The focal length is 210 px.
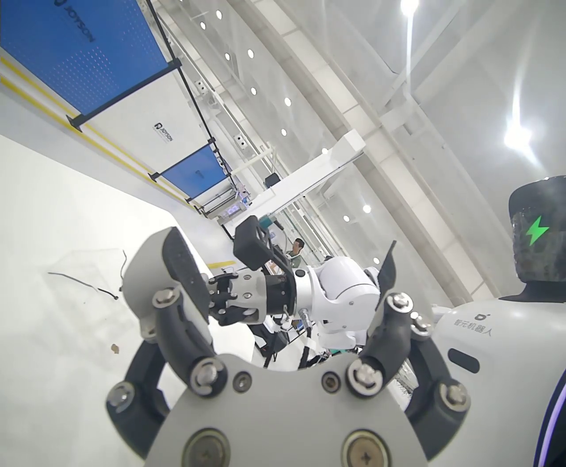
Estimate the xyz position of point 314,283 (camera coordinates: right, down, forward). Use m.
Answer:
(0.037, 0.068, 0.289)

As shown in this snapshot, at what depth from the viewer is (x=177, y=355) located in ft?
0.225

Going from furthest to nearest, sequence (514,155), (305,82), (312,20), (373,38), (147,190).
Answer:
(305,82) → (312,20) → (373,38) → (514,155) → (147,190)

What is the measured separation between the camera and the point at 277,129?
6472mm

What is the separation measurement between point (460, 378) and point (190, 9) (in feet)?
25.476

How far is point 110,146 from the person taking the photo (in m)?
2.273

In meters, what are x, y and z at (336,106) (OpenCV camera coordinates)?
(1.195, -3.117, 5.105)

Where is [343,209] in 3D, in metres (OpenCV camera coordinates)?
(1.872, -0.806, 7.059)

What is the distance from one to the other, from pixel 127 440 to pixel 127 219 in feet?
1.794

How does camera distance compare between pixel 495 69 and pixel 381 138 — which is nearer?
pixel 495 69

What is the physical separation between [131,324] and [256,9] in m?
7.474

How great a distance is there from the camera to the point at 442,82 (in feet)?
11.458

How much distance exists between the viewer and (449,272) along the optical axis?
5.063 metres

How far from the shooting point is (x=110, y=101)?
1862mm

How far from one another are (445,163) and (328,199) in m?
3.477

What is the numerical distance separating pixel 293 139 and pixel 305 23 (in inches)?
109.22

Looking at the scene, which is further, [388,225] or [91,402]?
[388,225]

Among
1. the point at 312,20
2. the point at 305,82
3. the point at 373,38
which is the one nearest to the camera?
the point at 373,38

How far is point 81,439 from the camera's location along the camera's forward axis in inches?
6.38

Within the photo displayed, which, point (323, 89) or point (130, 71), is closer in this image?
point (130, 71)

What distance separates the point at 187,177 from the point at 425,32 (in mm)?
4610

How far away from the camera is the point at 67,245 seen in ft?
0.933

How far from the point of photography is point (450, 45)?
300.4cm
